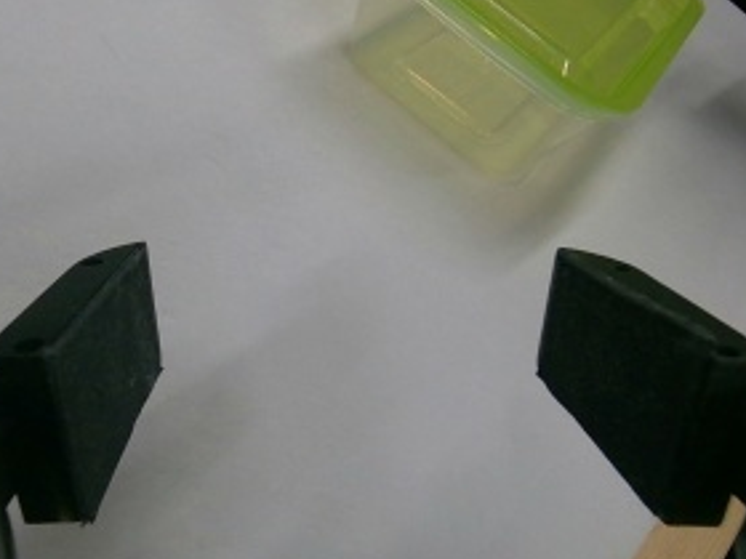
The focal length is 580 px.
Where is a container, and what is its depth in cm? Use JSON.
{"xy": [518, 59], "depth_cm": 17.1}
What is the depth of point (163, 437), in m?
0.128
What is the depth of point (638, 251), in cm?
23.2
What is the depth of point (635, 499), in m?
0.167
